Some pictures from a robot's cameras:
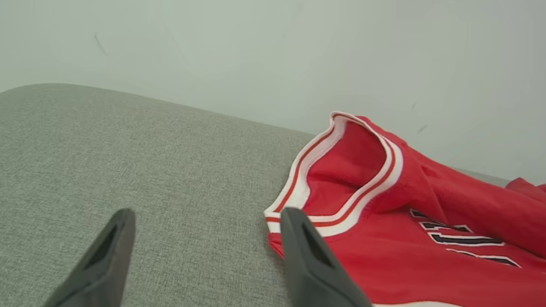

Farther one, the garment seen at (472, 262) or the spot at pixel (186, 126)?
the spot at pixel (186, 126)
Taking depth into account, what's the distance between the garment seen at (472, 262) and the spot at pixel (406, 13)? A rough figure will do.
42 centimetres
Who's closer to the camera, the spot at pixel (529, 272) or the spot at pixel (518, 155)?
the spot at pixel (529, 272)
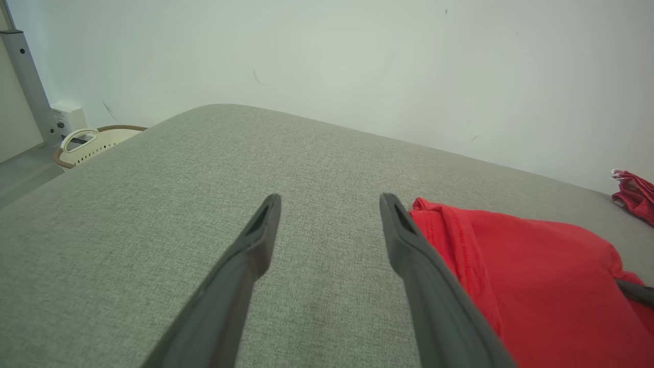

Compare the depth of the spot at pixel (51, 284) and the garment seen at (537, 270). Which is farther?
the garment seen at (537, 270)
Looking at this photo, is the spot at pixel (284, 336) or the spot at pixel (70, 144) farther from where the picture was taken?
the spot at pixel (70, 144)
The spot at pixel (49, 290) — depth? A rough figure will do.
15 centimetres
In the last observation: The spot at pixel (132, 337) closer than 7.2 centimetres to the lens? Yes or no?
no
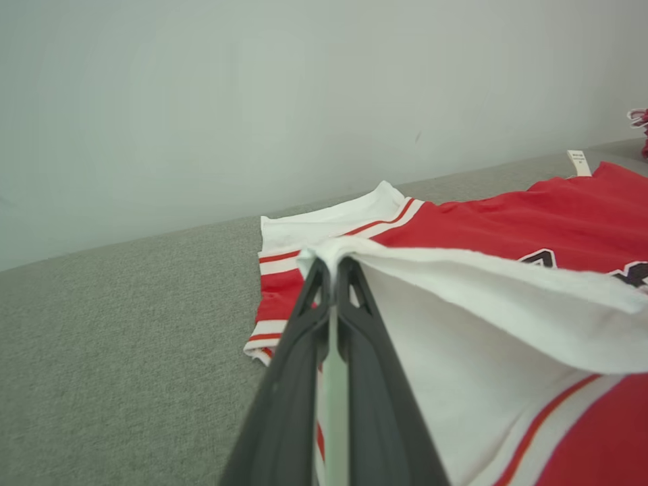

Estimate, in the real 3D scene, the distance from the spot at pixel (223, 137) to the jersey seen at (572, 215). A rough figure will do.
38 centimetres
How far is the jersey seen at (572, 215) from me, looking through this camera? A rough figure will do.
26 centimetres
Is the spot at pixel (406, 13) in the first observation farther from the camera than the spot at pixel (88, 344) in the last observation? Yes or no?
yes
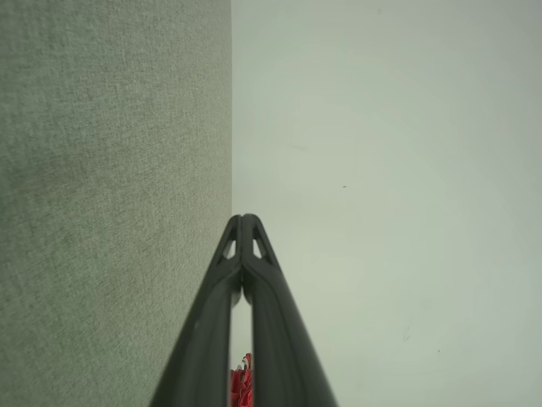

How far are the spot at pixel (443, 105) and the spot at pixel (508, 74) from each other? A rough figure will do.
8 centimetres
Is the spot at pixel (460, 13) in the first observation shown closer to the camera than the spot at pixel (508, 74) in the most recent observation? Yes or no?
no
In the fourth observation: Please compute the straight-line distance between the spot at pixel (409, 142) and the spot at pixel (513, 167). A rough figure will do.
14 centimetres
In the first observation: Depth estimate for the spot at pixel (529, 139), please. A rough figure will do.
67 centimetres
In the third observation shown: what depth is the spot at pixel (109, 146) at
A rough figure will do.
37 centimetres
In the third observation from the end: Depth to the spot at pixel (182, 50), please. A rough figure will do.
58 centimetres
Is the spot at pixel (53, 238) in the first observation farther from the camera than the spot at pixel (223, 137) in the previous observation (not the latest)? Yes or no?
no
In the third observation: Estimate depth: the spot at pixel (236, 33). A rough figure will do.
35 centimetres
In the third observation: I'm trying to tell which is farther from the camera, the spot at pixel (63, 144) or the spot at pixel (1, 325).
the spot at pixel (63, 144)
